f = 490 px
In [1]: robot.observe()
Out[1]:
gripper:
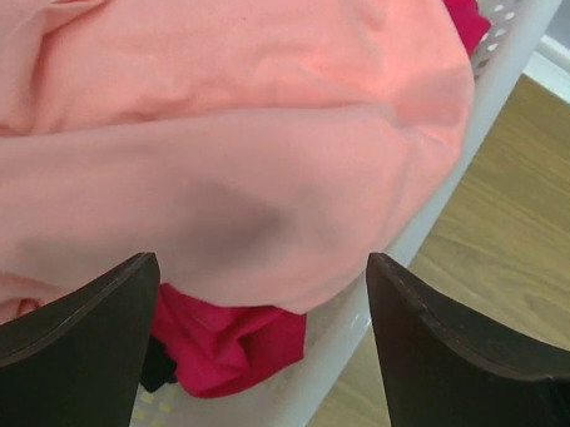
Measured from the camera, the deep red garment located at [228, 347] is 9.5 inches away.
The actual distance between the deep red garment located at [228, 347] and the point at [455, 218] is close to 7.5 inches.
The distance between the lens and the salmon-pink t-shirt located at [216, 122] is 7.0 inches.
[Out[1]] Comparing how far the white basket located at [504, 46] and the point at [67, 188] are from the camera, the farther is the white basket located at [504, 46].
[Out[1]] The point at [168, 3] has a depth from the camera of 7.4 inches.
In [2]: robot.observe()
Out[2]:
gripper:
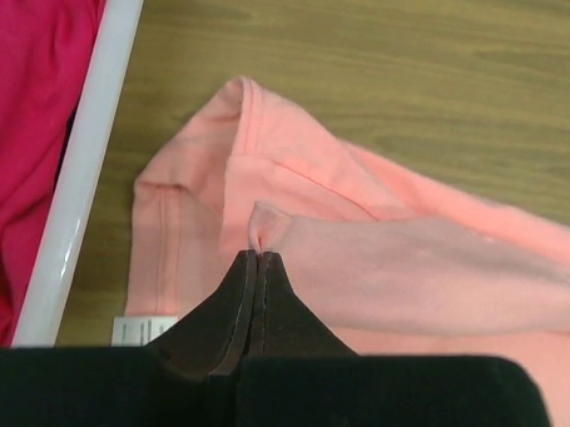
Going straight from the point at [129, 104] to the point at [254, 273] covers 8.0 inches.
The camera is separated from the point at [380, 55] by 12.3 inches.
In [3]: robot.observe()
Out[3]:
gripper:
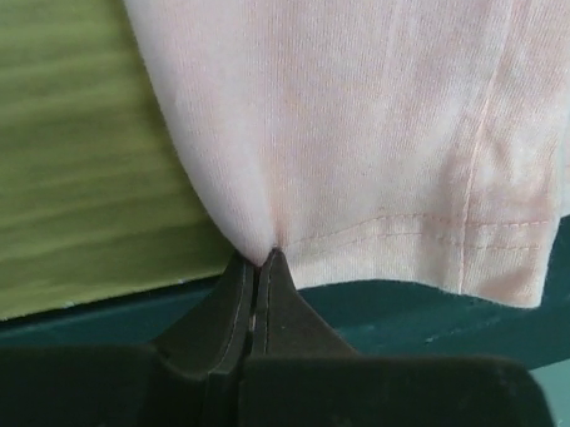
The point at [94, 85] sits 4.1 inches from the camera.
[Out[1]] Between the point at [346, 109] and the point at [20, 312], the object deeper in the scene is the point at [346, 109].
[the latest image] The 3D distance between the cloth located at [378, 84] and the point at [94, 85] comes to 2.7 inches.
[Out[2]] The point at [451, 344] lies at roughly 11.6 inches from the camera.
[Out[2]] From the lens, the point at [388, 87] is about 12.2 inches away.
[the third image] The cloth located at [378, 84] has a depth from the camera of 4.9 inches.
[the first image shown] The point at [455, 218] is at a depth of 13.6 inches.
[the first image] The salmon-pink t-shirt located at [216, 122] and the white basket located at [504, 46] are 6.3 inches apart.
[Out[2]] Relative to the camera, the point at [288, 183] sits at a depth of 10.7 inches.
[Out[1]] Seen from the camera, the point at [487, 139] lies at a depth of 13.8 inches.
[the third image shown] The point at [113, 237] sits 5.2 inches from the camera.
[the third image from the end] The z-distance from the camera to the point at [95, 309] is 4.0 inches.
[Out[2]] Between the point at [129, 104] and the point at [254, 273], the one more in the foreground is the point at [254, 273].
